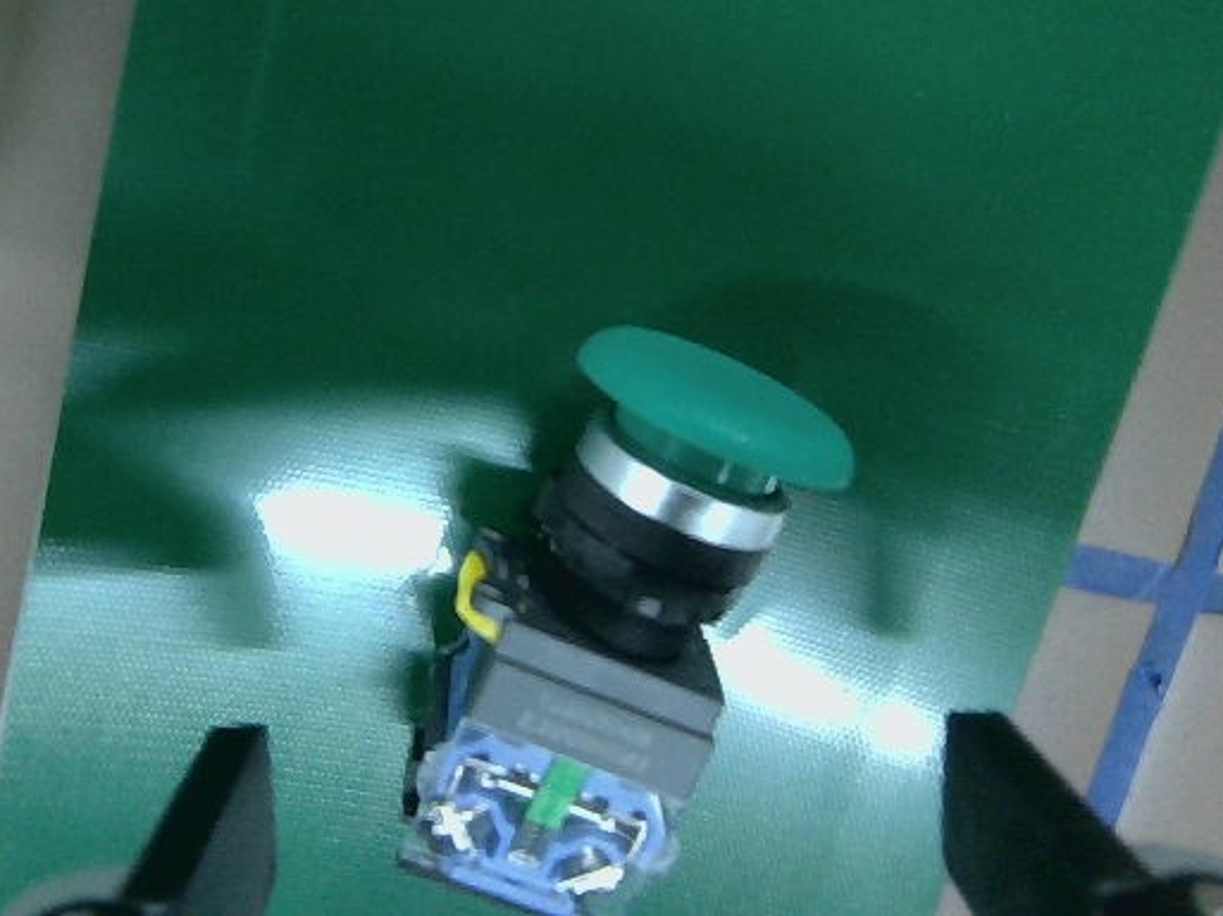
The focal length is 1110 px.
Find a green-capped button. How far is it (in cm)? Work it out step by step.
Position in the image: (699, 413)
Edges: (580, 361), (849, 478)
Size in the image = sqrt((849 - 580)^2 + (478 - 361)^2) = 293 px
Real size: about 3.7 cm
Distance from the camera = focal length * real size / size in the image = 1110 * 3.7 / 293 = 14.0 cm
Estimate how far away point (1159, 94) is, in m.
0.16
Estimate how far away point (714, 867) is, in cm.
17.5
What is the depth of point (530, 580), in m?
0.14
